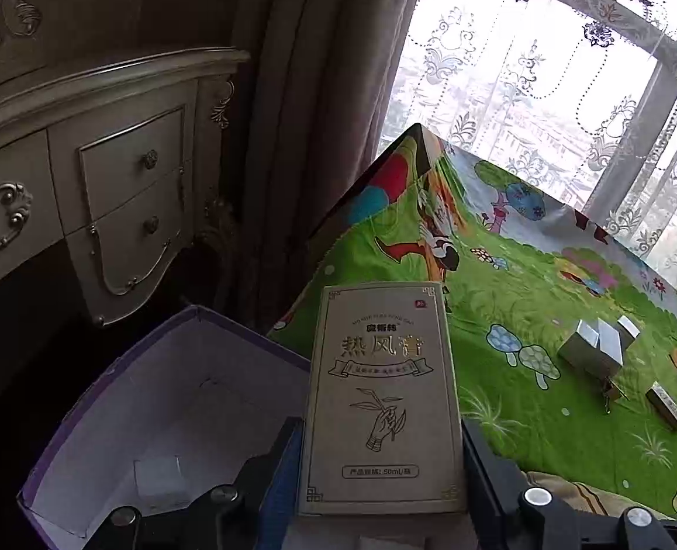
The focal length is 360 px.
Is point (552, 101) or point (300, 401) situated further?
point (552, 101)

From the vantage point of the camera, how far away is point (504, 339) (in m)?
0.369

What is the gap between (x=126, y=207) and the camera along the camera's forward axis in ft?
1.489

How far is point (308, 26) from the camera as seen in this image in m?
0.508

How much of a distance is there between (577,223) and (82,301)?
93.4 cm

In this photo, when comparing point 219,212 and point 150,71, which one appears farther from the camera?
point 219,212

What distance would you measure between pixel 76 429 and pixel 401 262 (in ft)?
1.168

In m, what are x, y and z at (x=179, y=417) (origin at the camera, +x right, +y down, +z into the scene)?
(-0.171, 0.142, 0.331)

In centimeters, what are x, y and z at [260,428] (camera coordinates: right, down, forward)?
(-8.4, 15.6, 34.4)

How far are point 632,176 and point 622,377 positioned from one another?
54.0 centimetres

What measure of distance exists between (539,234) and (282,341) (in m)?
0.583

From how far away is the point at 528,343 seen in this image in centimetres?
37.3

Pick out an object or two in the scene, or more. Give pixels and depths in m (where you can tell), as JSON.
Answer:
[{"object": "cream dresser", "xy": [64, 190]}, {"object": "open purple-edged box", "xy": [111, 395], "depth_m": 0.242}, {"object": "tall beige carton", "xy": [383, 401], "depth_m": 0.109}]

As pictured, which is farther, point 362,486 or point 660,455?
point 660,455

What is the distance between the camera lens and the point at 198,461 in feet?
0.983

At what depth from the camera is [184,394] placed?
1.107ft

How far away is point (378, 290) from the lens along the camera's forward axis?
0.483 feet

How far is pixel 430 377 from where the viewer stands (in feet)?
0.375
